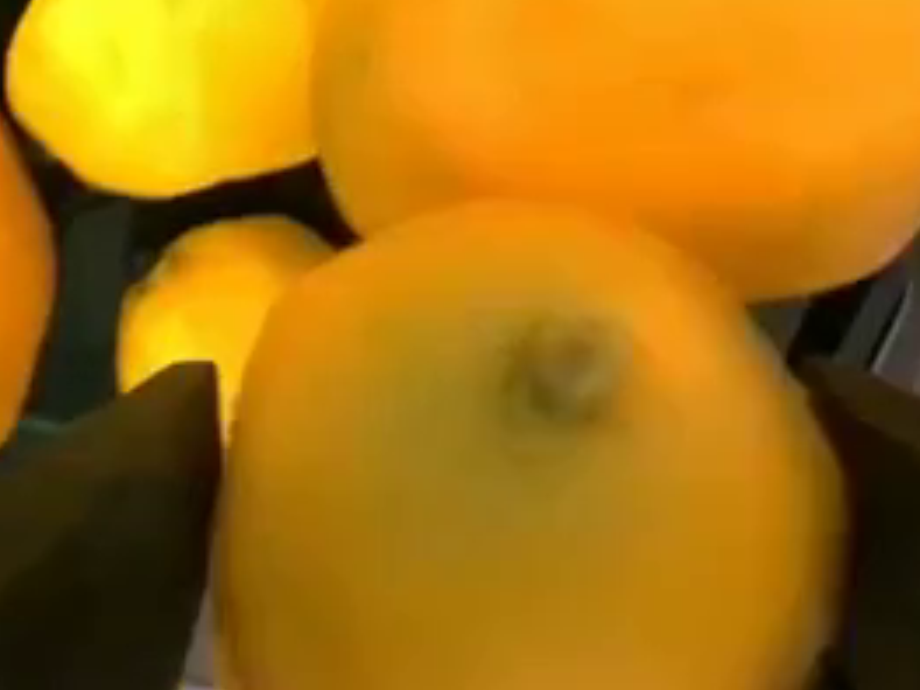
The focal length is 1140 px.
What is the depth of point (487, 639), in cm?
8.1
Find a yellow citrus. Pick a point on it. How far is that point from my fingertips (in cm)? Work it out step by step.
Where the fingertips would meet: at (517, 402), depth: about 10.9 cm
Yellow citrus: at (522, 523), depth: about 8.2 cm
Ahead = object depth - fingertip depth = 8.2 - 10.9 = -2.7 cm
Right of the fingertips: about -0.2 cm
Down from the fingertips: about 0.4 cm
Distance = sqrt(ahead^2 + right^2 + down^2) = sqrt((-2.7)^2 + (-0.2)^2 + 0.4^2) = 2.7 cm
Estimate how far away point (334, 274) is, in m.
0.095
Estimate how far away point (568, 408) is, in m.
0.083
